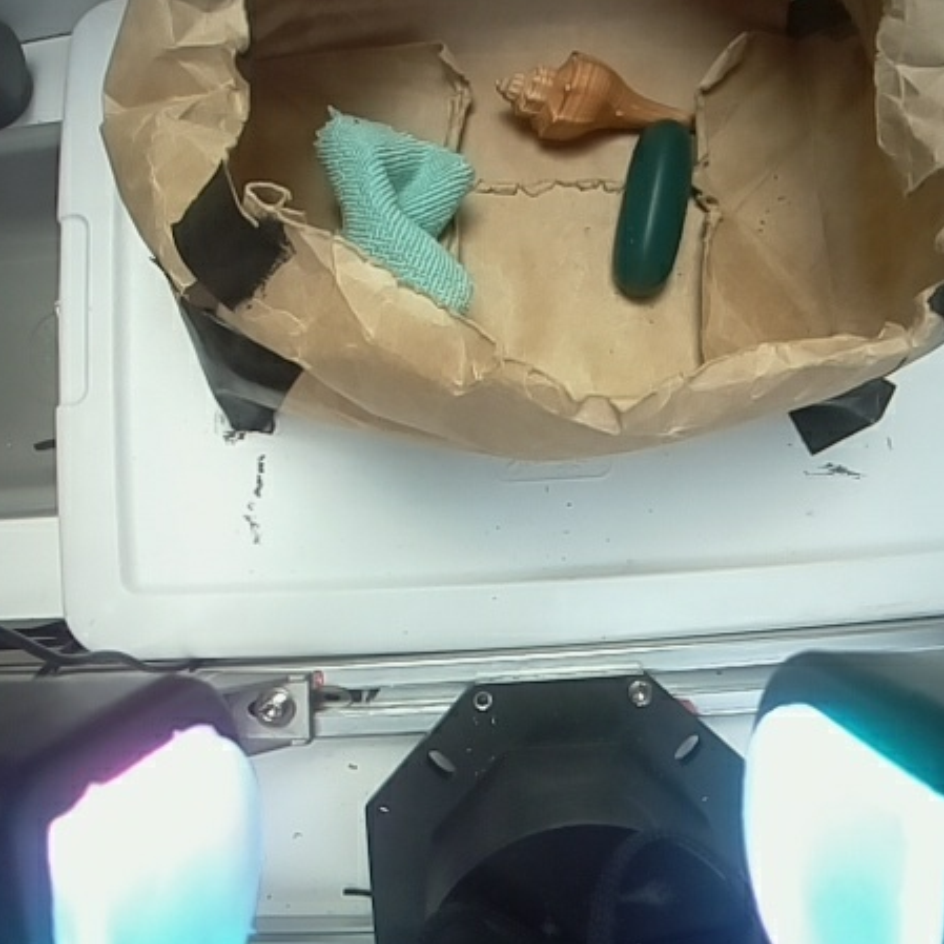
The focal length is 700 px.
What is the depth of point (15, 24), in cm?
29.4
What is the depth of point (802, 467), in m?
0.277
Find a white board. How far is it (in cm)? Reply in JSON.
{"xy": [551, 528], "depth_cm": 27.7}
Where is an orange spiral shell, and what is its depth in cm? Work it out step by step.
Pixel: (581, 99)
Opposite edges: (581, 54), (598, 136)
Size in pixels = √((598 − 581)² + (136 − 54)²) = 84 px
Physical size ≈ 3.1 cm
Depth = focal length × physical size ÷ size in pixels = 700 × 3.1 ÷ 84 = 25.8 cm
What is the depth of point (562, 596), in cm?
27.5
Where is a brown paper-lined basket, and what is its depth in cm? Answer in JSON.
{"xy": [530, 392], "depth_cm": 15.5}
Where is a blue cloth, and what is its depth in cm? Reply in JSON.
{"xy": [396, 198], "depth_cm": 23.8}
